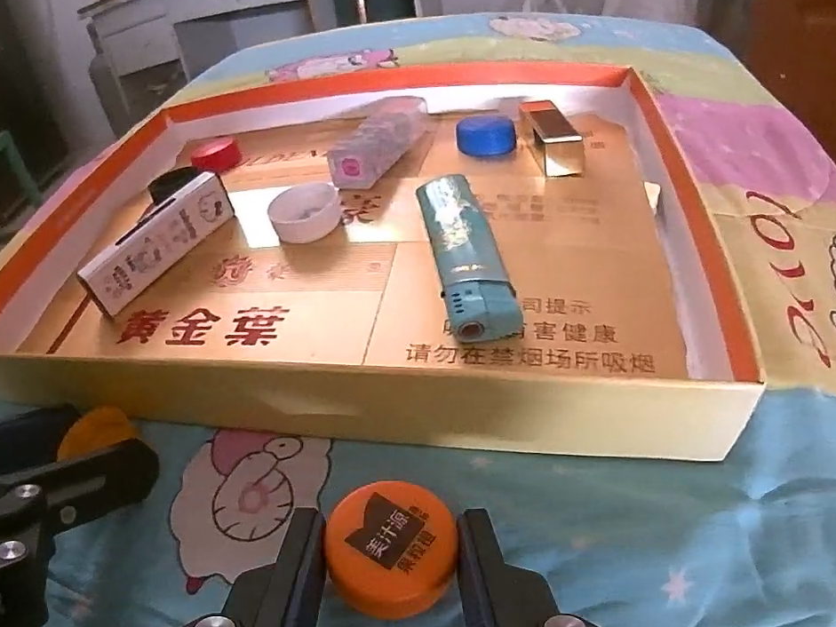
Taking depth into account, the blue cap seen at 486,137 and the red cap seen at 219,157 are 15 cm apart.
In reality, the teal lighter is 2 cm wide.
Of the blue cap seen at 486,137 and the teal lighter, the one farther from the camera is the blue cap.
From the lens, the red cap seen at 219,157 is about 29 cm away.
